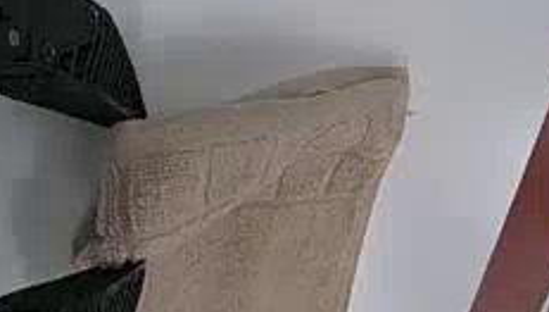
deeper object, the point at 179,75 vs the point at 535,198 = The point at 535,198
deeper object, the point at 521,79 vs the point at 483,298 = The point at 483,298
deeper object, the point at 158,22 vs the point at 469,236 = The point at 469,236
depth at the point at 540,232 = 2410 mm
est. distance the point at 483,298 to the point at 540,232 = 442 mm
